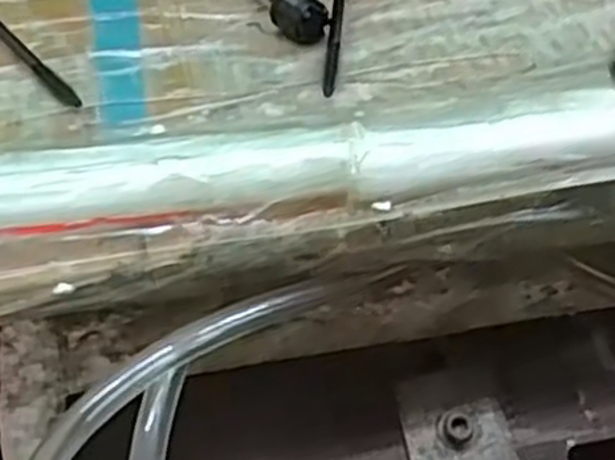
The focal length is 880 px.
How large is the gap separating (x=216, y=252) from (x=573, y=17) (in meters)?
0.161

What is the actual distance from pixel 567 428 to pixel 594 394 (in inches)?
0.62

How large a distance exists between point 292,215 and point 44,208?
0.063 metres

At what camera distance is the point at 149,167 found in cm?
22.8

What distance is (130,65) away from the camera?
28.6 centimetres

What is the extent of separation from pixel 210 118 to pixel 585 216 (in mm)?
112

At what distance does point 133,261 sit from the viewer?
230 mm

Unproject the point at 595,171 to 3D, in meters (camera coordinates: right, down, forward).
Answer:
(0.079, -0.016, 0.240)

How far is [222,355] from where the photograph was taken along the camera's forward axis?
31.7cm

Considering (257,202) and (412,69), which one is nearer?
(257,202)

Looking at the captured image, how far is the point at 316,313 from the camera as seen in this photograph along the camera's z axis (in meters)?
0.327

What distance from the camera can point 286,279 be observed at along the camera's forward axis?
243mm

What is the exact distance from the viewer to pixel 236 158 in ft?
0.756

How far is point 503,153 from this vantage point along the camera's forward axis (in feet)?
0.788

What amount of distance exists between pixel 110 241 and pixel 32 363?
102 millimetres

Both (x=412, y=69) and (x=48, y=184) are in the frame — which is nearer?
(x=48, y=184)

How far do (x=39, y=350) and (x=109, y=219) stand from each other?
105mm

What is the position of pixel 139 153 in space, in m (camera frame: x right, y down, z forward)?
(-0.044, -0.020, 0.233)

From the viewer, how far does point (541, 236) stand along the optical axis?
0.250 metres

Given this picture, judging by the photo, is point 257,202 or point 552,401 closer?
point 257,202

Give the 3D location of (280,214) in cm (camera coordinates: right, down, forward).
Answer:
(-0.7, -0.4, 23.3)
